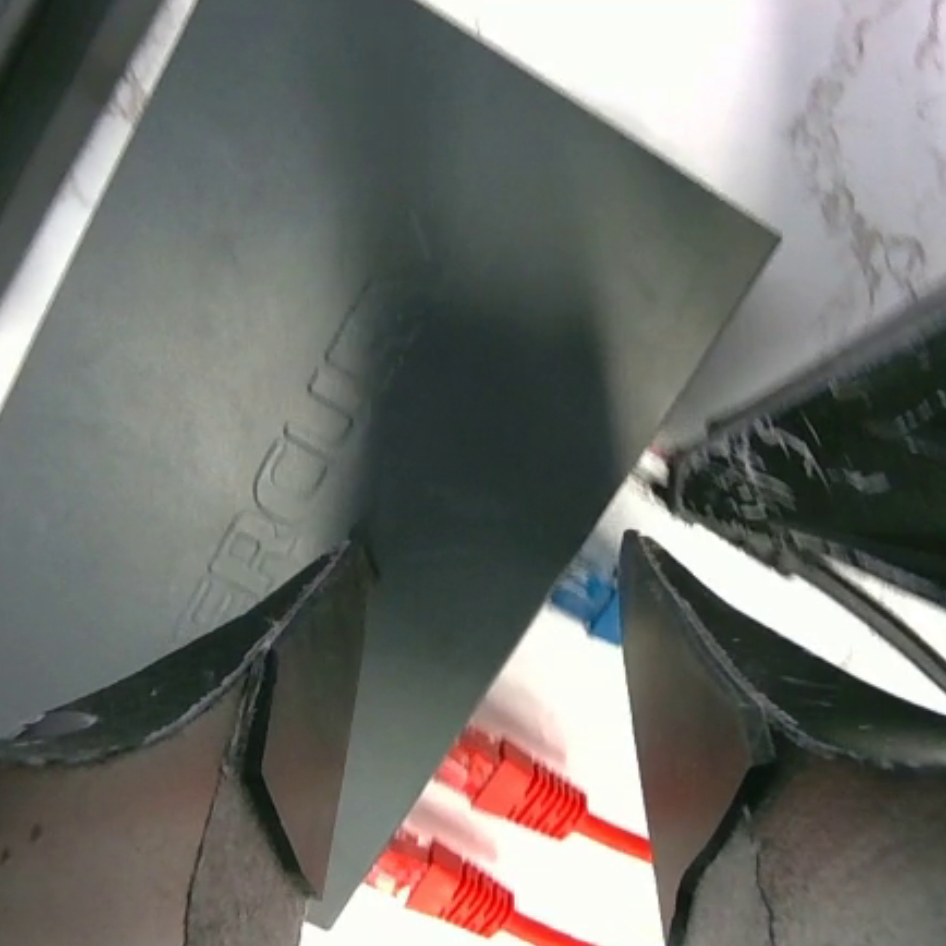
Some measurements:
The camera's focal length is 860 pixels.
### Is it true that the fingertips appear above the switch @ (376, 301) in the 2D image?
no

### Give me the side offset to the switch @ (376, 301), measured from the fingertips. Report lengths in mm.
left 18 mm

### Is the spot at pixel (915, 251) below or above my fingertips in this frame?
above

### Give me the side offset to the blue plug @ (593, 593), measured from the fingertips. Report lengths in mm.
right 20 mm

